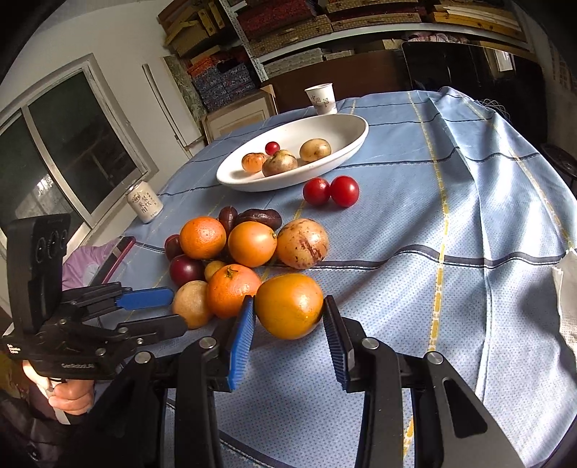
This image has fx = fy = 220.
[request] Tell me if the smooth orange fruit seen at (287, 301) is wider than 71 mm. Answer yes or no.
[reply] no
[request] Tell me the distance between the paper cup seen at (321, 95) and the smooth orange fruit seen at (287, 301). (Unit: millimetres) Reply in plain English.
[reply] Taking depth into account, the paper cup seen at (321, 95) and the smooth orange fruit seen at (287, 301) are 528 mm apart.
[request] Of the smooth orange fruit seen at (287, 301) and the tangerine seen at (235, 282), which sits deeper in the scene? Reply in plain English.
[reply] Seen from the camera, of the smooth orange fruit seen at (287, 301) and the tangerine seen at (235, 282) the further one is the tangerine.
[request] Say the depth of the paper cup seen at (321, 95). (Unit: millimetres) Reply in plain English.
[reply] The paper cup seen at (321, 95) has a depth from the camera of 449 mm.
